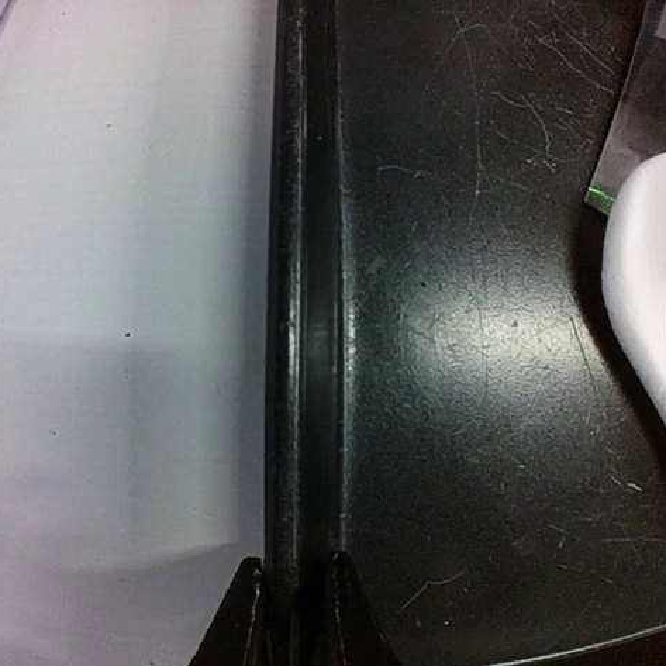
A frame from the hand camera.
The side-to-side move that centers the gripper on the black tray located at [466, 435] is 1.6 inches to the right.
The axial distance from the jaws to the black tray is 0.8 inches.
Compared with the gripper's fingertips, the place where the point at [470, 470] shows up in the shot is higher.
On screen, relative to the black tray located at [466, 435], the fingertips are lower.
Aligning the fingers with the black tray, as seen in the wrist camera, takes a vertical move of 0.9 inches up.
